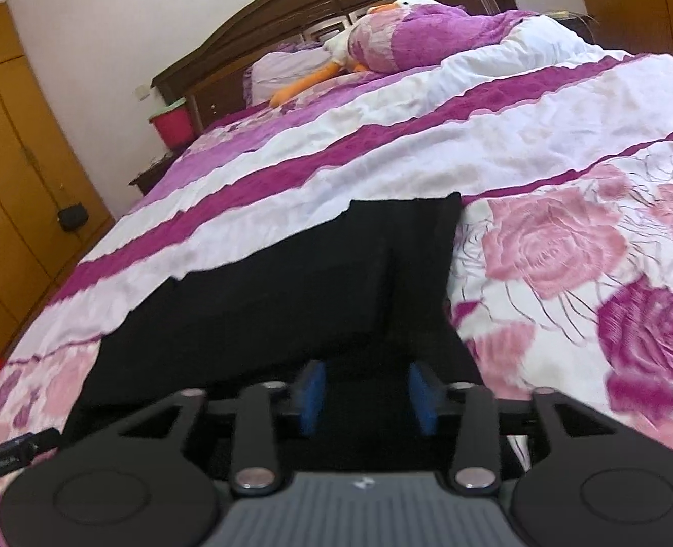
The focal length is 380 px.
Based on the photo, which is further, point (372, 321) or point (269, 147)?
point (269, 147)

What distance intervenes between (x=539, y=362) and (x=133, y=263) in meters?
0.683

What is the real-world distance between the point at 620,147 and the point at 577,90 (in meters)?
0.171

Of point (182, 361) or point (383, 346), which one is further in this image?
point (182, 361)

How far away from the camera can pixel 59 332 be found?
550mm

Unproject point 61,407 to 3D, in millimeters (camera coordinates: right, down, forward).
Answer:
(-349, 164, 359)

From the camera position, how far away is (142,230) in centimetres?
86.0

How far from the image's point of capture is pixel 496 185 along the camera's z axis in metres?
0.311

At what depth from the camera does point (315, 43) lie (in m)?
1.685

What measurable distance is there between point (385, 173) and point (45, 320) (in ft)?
2.789

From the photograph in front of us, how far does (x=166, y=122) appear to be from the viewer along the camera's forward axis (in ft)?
6.139

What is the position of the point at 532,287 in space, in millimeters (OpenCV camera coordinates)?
(124, 9, 217)

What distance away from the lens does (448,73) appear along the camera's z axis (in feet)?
2.035

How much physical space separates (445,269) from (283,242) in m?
0.200

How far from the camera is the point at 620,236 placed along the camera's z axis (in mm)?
210

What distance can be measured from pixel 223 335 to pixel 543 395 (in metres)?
0.284

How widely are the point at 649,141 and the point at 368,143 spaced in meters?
0.385

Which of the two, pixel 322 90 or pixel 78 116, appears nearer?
pixel 322 90

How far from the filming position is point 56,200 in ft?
6.502

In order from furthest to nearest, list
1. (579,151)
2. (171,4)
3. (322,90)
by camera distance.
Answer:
1. (171,4)
2. (322,90)
3. (579,151)

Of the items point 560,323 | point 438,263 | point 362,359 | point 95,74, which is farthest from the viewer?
point 95,74

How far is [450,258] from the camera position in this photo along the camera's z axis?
0.257 m

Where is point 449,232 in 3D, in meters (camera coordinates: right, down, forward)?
(0.086, -0.032, 0.279)
